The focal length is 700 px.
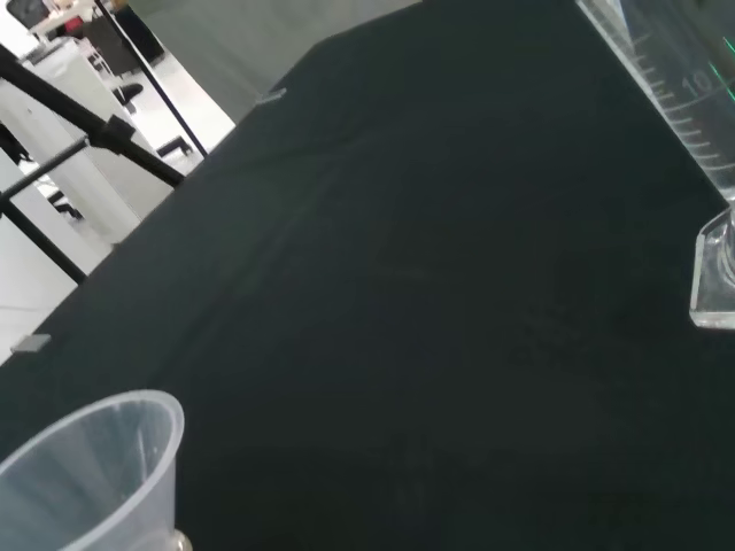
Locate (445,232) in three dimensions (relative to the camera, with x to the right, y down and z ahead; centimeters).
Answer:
(4.7, -2.8, 44.0)

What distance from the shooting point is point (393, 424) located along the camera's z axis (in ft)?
1.083

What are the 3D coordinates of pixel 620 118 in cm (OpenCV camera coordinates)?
(15.7, -10.0, 44.5)

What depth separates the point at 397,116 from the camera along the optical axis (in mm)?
625

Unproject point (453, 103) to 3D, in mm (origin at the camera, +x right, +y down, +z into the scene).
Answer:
(69, -145, 589)

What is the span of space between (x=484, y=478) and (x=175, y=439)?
5.78 inches

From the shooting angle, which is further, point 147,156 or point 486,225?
point 147,156

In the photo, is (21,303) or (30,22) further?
(30,22)

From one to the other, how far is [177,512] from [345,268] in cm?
18.3

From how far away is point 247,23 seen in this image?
1732 millimetres

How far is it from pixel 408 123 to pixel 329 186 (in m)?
0.091

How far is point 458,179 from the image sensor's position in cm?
48.3

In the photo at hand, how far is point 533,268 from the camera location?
14.57 inches

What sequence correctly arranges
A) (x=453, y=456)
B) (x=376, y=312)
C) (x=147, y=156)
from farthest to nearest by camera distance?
1. (x=147, y=156)
2. (x=376, y=312)
3. (x=453, y=456)

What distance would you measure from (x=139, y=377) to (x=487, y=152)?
286 millimetres

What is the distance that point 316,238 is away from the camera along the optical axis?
0.516 meters

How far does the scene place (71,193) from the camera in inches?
120.20

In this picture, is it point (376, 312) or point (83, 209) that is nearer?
point (376, 312)

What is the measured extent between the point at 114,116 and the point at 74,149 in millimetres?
59

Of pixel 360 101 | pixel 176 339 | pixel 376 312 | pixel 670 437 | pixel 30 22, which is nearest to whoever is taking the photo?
pixel 670 437

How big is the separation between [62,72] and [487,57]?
2439mm

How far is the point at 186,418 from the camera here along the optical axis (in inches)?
16.29

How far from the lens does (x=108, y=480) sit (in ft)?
0.696
